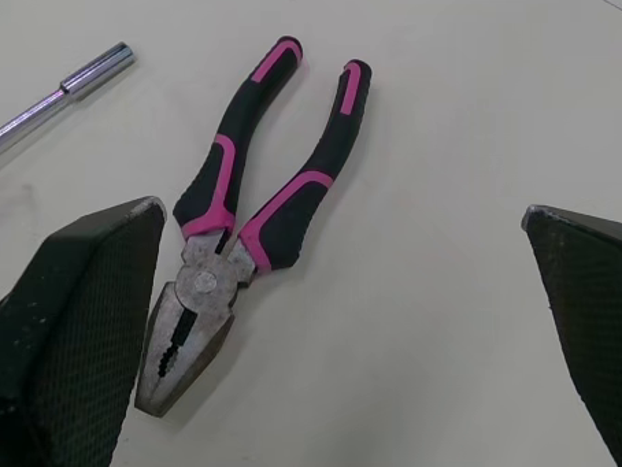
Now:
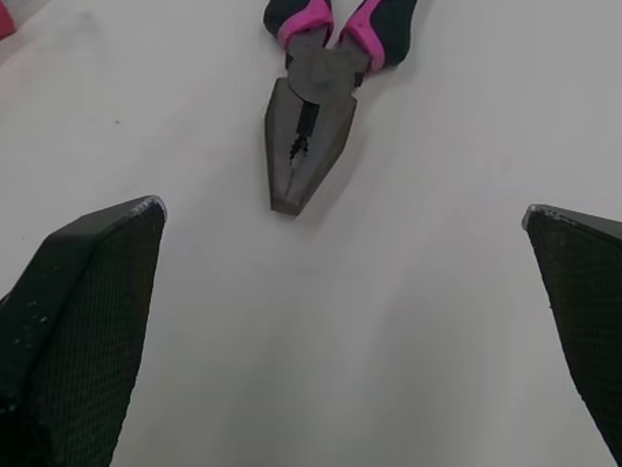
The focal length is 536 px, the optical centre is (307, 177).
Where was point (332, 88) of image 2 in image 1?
[212, 297]
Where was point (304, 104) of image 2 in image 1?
[184, 312]
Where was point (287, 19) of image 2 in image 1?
[188, 222]
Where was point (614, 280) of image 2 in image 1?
on the gripper
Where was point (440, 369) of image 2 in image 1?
out of view
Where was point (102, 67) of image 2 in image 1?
[27, 243]
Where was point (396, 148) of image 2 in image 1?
[269, 354]
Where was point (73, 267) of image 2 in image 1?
on the gripper
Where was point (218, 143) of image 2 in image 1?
hidden
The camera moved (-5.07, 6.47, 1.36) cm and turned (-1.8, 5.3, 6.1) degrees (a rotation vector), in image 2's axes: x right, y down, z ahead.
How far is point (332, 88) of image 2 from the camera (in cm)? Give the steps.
In image 1: (212, 297)
Lens distortion: small
With the camera's turn undone = (212, 297) rotated by (1.8, -5.3, -6.1) degrees = (174, 294)
Shift in y = 294 - 88 = 206 px
Pixels from centre = 294 - 177 = 117 px
Depth = (focal length * move down - pixels from centre * move ahead) / shift = (536 * 6.47 - 117 * 1.36) / 206 = (3467.92 - 159.12) / 206 = 3308.8 / 206 = 16.1 cm
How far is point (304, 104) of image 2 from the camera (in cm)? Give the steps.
In image 1: (184, 312)
Lens distortion: small
With the camera's turn undone = (184, 312) rotated by (1.8, -5.3, -6.1) degrees = (146, 312)
Shift in y = 312 - 104 = 208 px
Pixels from centre = 312 - 177 = 135 px
Depth = (focal length * move down - pixels from centre * move ahead) / shift = (536 * 6.47 - 135 * 1.36) / 208 = (3467.92 - 183.6) / 208 = 3284.32 / 208 = 15.8 cm
